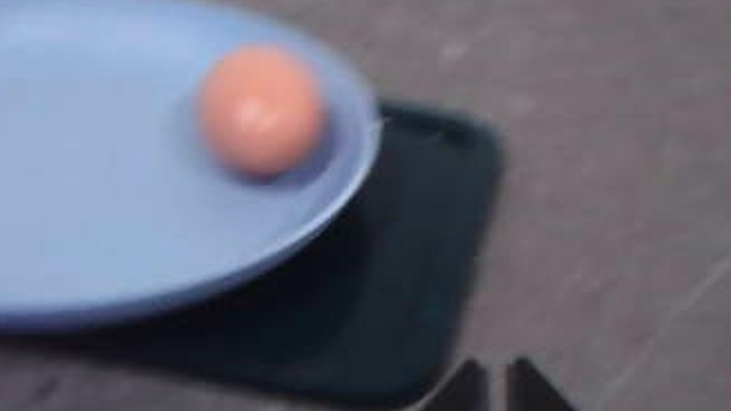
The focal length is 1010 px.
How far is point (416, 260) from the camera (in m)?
0.34
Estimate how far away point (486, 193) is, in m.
0.38
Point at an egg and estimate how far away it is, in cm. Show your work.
Location: (262, 110)
Opposite edges: (236, 53), (286, 170)
Size in pixels = √((286 − 236)² + (170 − 53)²) = 127 px
Physical size ≈ 4.6 cm
Distance from the camera = focal length × physical size / size in pixels = 1010 × 4.6 / 127 = 36.6 cm
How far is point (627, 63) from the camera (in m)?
0.50
